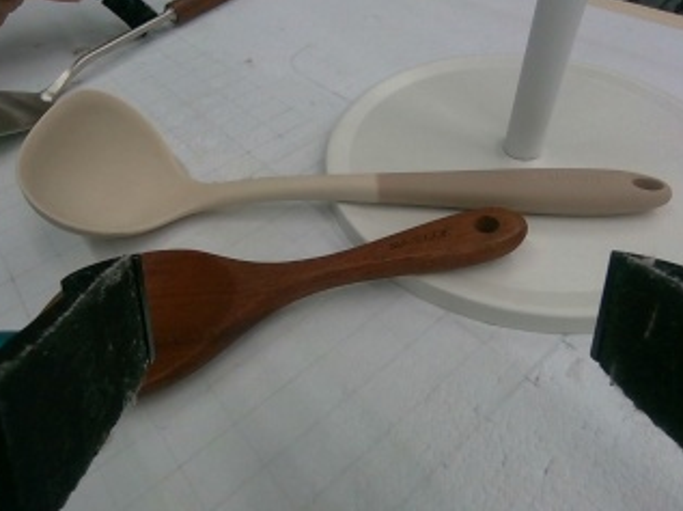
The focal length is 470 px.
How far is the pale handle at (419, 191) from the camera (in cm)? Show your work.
True size: about 21.3 cm
Edges: (210, 191), (671, 191)
Size in the image = 671 - 210 = 461 px
Distance = focal length * true size / size in the image = 470 * 21.3 / 461 = 21.7 cm
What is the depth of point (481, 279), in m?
0.20
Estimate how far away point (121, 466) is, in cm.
16.9
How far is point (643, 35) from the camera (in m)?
0.34
